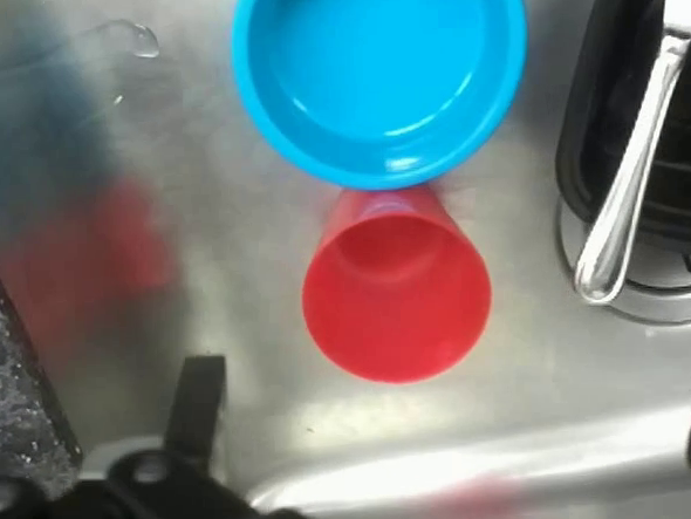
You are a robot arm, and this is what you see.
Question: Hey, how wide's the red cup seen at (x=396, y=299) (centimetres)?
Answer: Approximately 7.8 centimetres.

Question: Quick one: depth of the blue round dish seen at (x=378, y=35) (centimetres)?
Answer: Roughly 37.4 centimetres.

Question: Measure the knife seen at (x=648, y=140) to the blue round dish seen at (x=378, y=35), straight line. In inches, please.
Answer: Best guess: 4.8 inches.

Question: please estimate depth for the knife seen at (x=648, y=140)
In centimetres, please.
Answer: Approximately 36.4 centimetres.

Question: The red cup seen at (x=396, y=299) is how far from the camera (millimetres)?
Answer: Roughly 401 millimetres.

